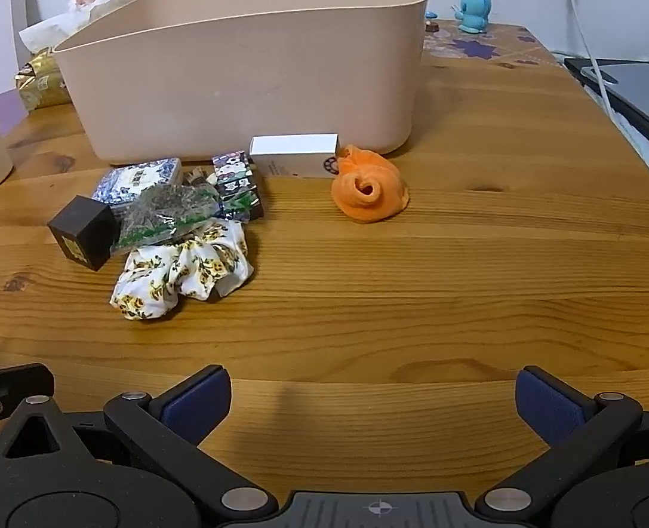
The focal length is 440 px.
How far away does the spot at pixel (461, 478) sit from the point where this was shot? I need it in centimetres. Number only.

16.0

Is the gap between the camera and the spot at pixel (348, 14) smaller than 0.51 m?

Yep.

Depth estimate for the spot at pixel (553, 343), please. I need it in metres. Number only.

0.199

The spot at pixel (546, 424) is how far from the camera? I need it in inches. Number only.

4.1

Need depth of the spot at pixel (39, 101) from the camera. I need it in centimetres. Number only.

51.5

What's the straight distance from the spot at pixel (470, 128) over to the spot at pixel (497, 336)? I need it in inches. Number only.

8.3

